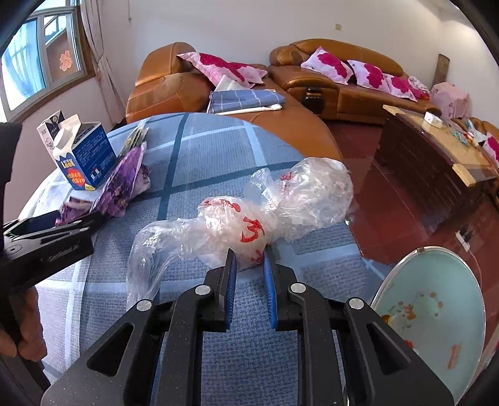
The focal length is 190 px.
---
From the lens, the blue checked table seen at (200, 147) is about 241 mm away.
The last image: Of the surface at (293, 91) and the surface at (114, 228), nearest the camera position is the surface at (114, 228).
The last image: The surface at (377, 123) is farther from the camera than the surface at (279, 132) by 813 mm.
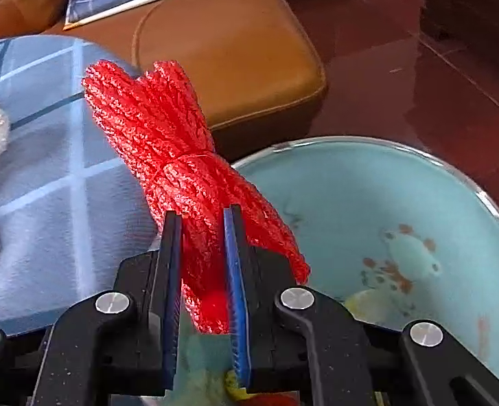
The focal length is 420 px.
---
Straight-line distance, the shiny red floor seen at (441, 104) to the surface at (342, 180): 1034 mm.
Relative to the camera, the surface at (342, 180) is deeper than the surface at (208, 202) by 173 mm.
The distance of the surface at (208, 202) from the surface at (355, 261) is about 265 mm.
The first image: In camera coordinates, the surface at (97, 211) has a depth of 156 mm.
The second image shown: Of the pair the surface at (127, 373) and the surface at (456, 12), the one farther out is the surface at (456, 12).
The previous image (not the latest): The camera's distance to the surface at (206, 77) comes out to 1048 mm.
